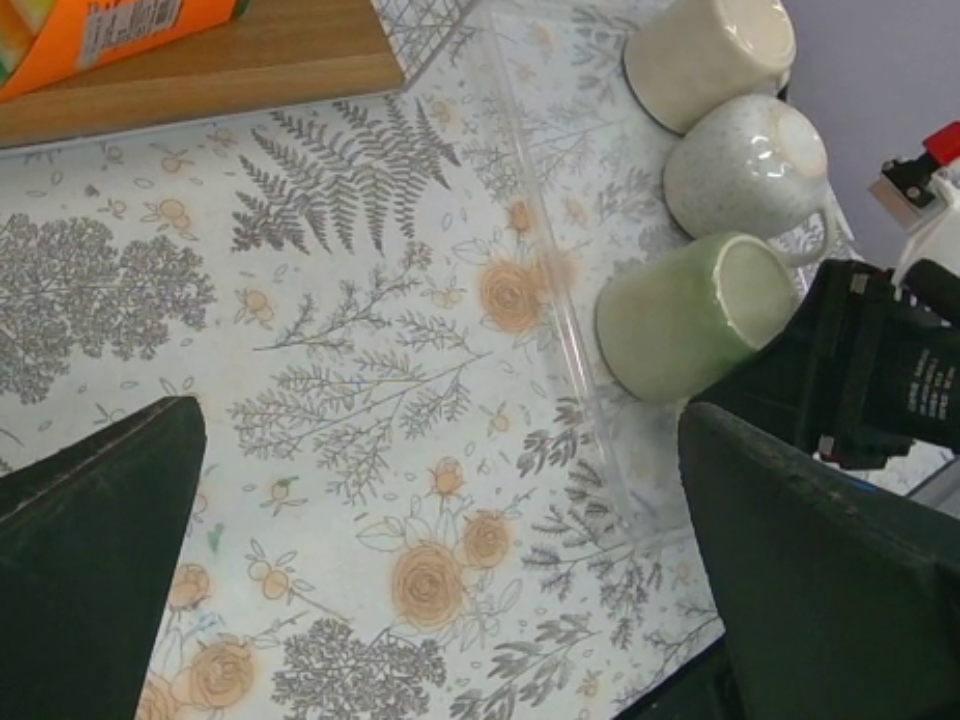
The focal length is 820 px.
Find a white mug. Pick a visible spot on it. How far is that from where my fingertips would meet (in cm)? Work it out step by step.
Where the fingertips would meet: at (438, 419), depth ≈ 14.9 cm
White mug: at (745, 173), depth ≈ 51.0 cm
Ahead = object depth - fingertip depth = 51.0 - 14.9 = 36.1 cm
Right of the fingertips ≈ 19.0 cm
Down from the fingertips ≈ -11.1 cm
Distance = √(ahead² + right² + down²) = √(36.1² + 19.0² + (-11.1)²) = 42.3 cm
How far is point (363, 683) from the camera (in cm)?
37.3
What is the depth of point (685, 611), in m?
0.48
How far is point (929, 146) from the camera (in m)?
0.38
